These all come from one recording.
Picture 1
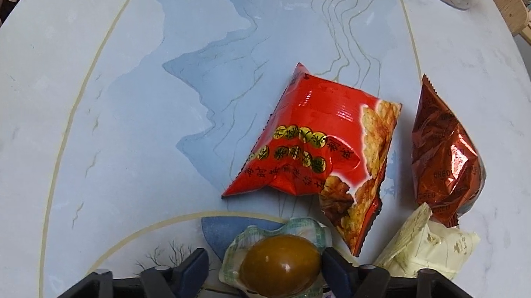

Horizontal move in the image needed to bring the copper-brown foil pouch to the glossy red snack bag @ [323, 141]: left.
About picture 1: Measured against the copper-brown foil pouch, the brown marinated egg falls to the left in the image.
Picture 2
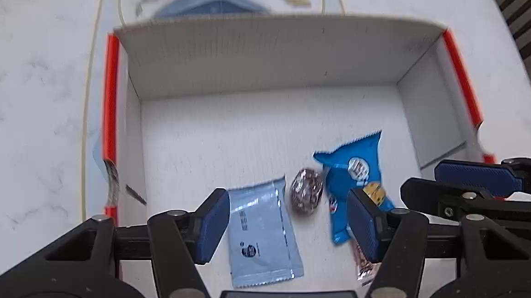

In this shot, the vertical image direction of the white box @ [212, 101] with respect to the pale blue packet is up.
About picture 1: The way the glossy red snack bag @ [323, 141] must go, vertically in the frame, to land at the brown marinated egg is down.
